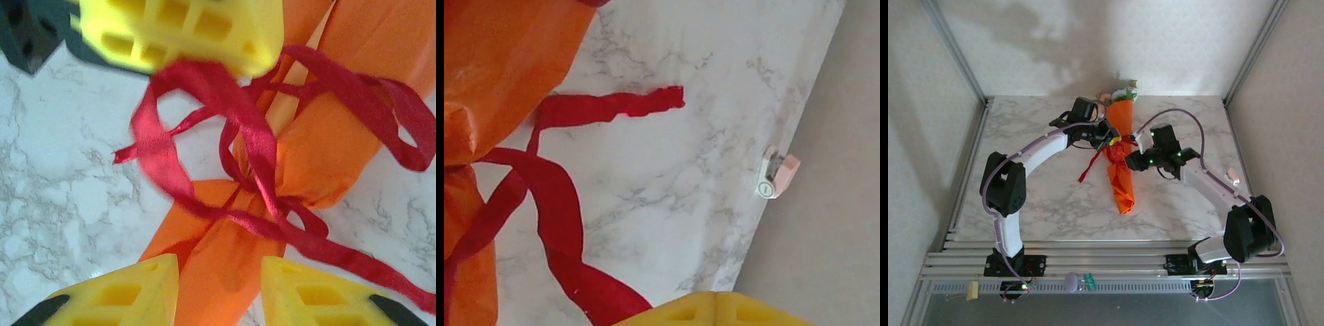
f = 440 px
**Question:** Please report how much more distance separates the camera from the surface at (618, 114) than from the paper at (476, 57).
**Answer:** The surface at (618, 114) is farther by 0.175 metres.

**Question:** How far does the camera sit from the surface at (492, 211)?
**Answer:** Somewhere near 0.192 metres.

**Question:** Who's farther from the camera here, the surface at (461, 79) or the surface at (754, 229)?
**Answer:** The farther one is the surface at (754, 229).

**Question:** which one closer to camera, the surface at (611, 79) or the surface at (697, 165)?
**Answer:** It's the surface at (611, 79).

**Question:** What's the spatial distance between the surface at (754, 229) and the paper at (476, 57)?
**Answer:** Roughly 0.542 metres.

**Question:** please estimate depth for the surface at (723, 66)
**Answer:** It's roughly 0.385 metres from the lens.

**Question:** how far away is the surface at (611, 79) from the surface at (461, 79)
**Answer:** I'd say 0.159 metres.

